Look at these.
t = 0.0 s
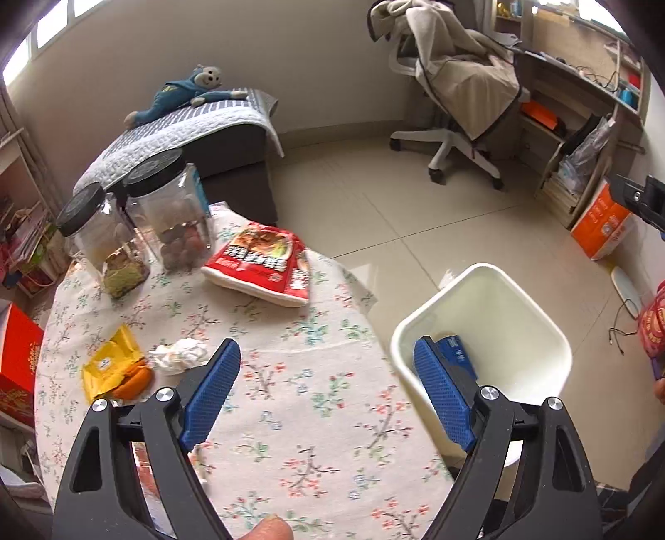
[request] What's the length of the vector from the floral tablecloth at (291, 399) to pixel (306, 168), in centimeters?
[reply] Best guess: 96.1 cm.
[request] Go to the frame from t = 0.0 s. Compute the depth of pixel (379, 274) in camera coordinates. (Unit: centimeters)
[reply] It's 65.9 cm away.
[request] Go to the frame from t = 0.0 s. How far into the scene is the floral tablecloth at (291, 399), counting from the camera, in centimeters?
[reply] 23.3 cm, roughly.
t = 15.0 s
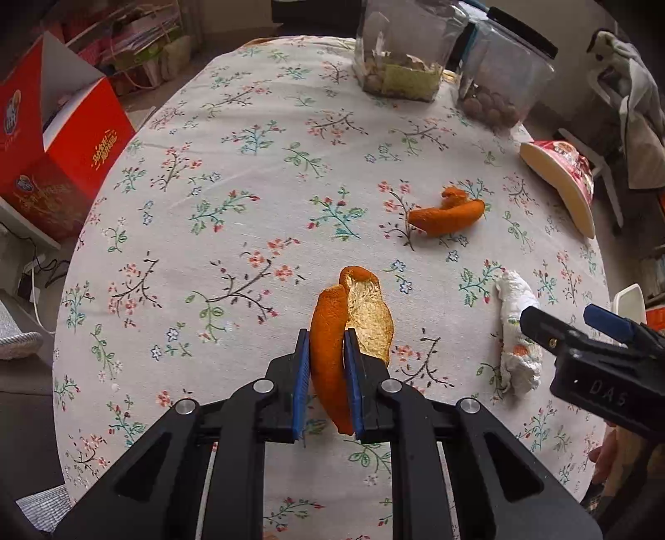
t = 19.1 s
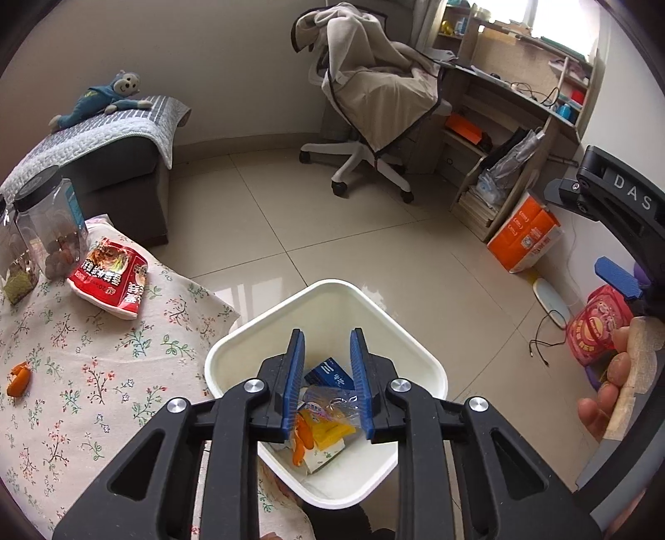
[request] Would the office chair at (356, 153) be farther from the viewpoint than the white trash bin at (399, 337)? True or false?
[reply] true
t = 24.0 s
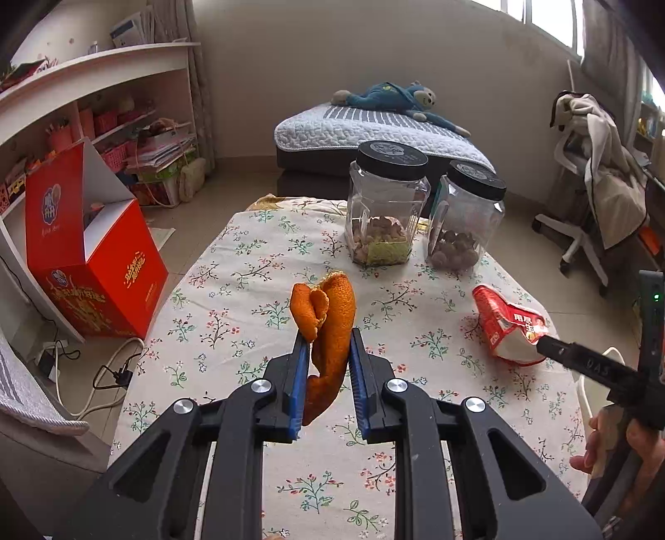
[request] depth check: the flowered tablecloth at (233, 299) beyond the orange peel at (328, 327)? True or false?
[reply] true
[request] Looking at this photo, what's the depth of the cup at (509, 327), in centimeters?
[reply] The camera is 23.7 cm from the cup at (509, 327).
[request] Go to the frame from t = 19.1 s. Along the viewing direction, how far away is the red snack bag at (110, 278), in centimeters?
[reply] Estimated at 22.5 cm.
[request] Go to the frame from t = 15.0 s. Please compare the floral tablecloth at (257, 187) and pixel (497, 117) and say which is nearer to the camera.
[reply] The floral tablecloth at (257, 187), by the look of it.
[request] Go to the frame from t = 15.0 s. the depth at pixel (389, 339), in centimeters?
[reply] 12.4 cm from the camera.
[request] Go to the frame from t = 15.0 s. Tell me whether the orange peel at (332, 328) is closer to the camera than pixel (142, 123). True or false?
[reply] true
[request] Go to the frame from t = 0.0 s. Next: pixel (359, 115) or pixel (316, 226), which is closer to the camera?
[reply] Pixel (316, 226) is closer to the camera.
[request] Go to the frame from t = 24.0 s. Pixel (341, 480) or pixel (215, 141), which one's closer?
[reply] Pixel (341, 480) is closer.
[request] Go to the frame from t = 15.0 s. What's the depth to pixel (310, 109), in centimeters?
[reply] That's 21.0 cm.
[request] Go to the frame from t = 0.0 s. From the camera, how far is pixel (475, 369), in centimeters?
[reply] Approximately 42.0 cm.
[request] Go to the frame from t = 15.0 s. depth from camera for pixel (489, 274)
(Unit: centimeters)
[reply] I'd estimate 16.8 cm.
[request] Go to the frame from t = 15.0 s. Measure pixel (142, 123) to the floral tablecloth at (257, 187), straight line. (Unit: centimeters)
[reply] Around 80.1 cm.
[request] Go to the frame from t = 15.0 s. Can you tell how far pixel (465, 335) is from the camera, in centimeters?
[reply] I'd estimate 15.3 cm.
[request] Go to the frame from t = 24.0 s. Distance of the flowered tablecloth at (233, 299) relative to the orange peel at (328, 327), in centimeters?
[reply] It comes to 25.3 cm.
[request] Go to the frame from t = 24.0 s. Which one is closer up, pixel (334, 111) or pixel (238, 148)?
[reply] Pixel (334, 111).
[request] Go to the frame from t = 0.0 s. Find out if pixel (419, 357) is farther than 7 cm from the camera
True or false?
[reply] true
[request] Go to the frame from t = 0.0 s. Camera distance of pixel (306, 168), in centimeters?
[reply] I'd estimate 100.6 cm.
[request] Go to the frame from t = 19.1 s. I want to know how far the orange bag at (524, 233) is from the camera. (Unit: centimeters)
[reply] 82.2 cm, roughly.
